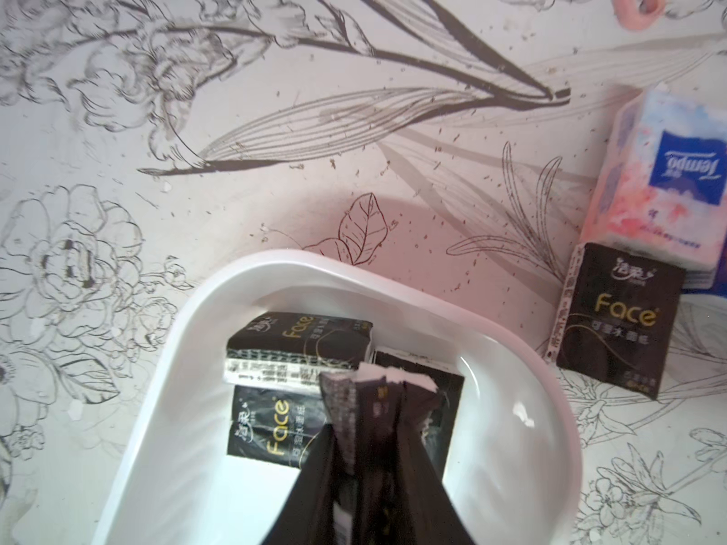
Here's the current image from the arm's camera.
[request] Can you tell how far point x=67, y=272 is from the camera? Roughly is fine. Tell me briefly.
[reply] The depth is 20 cm.
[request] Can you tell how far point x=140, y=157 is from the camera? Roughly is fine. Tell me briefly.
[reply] The depth is 21 cm.
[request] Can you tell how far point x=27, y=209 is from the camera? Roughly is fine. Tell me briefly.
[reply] The depth is 21 cm.
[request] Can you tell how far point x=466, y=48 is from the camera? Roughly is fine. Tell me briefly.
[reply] The depth is 19 cm.
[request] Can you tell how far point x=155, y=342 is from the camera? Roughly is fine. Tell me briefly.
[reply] The depth is 20 cm.
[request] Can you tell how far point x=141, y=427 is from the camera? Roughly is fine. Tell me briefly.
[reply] The depth is 13 cm.
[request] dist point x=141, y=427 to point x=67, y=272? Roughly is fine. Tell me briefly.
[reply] About 14 cm, straight-line.
